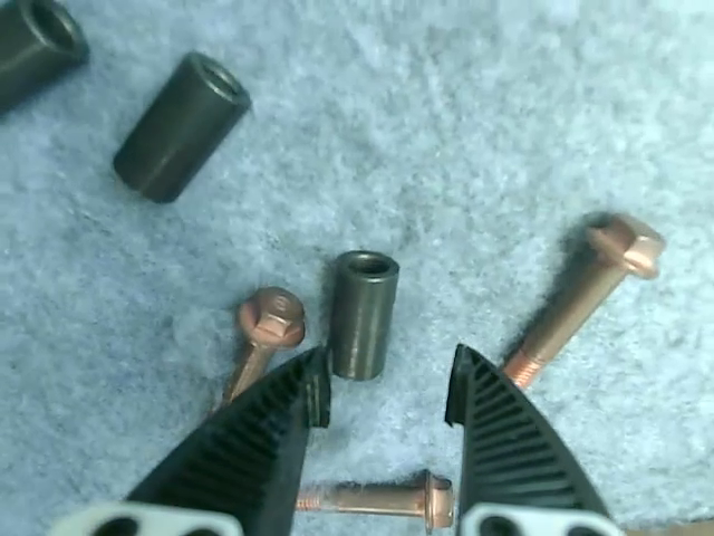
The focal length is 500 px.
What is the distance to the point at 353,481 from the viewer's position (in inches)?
7.16

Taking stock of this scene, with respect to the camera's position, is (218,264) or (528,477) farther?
(218,264)

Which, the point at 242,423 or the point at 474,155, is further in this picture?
the point at 474,155

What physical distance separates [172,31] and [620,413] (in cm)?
17.1

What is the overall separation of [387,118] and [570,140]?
4.6 centimetres

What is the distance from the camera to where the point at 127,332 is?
159 millimetres

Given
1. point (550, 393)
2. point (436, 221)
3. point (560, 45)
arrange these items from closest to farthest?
point (560, 45)
point (436, 221)
point (550, 393)

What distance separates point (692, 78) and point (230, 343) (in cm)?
14.2

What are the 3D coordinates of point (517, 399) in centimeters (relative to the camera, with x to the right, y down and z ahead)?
(3.1, 2.7, 10.5)

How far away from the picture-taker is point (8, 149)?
0.440 feet

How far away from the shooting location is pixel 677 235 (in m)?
0.137

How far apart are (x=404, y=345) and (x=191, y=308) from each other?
6.6 centimetres

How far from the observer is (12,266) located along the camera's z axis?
15.0 cm

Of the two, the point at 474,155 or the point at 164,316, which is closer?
the point at 474,155

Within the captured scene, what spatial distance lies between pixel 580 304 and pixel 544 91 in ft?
0.185

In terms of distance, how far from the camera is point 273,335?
13.8 cm

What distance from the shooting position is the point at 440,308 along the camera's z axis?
0.150 metres

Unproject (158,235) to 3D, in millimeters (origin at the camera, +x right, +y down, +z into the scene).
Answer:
(-60, -9, 143)

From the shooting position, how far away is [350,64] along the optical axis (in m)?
0.121

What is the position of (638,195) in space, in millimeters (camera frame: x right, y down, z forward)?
(71, -19, 133)

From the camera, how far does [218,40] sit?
0.120 metres

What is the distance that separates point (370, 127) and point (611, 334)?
0.094 metres

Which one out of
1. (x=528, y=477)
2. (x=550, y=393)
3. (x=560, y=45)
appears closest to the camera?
(x=528, y=477)
